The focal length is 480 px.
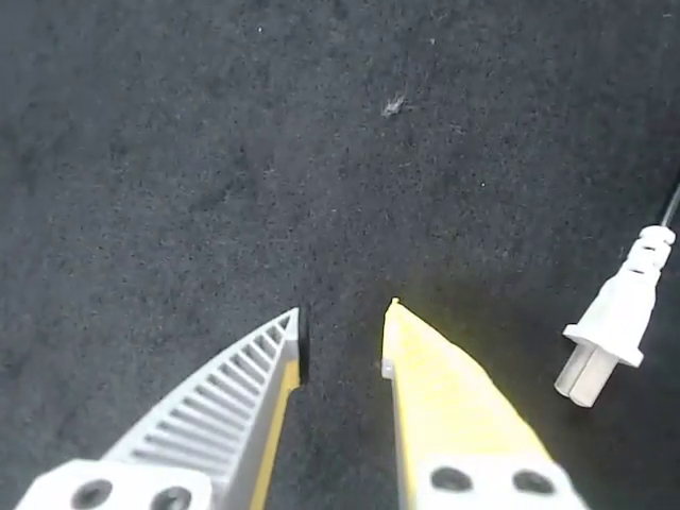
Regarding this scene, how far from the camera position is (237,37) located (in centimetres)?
16.5

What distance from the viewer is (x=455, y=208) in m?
0.154

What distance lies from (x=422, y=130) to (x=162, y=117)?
0.290 ft

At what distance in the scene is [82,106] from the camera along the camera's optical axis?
170mm

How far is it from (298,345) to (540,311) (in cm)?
7.9

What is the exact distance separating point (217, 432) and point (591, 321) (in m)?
0.104

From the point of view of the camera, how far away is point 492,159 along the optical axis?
153 mm

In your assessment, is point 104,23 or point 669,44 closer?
point 669,44

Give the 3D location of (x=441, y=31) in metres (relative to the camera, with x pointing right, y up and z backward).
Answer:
(0.037, 0.071, -0.157)

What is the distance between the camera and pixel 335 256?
15.7cm

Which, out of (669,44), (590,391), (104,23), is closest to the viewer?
(590,391)

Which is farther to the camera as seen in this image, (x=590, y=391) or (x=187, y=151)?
(x=187, y=151)

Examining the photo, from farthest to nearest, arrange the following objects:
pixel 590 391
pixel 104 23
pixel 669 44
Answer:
pixel 104 23, pixel 669 44, pixel 590 391

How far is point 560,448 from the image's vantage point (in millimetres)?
146

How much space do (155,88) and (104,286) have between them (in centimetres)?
7.0

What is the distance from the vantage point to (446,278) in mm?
153

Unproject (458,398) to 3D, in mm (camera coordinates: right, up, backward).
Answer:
(24, -28, -89)

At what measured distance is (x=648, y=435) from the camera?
0.144 m

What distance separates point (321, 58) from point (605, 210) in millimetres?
102

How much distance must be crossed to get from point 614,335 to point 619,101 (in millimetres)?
74

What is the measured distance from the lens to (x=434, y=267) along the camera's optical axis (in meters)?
0.153

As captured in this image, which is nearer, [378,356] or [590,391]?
[590,391]

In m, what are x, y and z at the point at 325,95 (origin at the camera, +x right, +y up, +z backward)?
(-0.001, 0.051, -0.160)
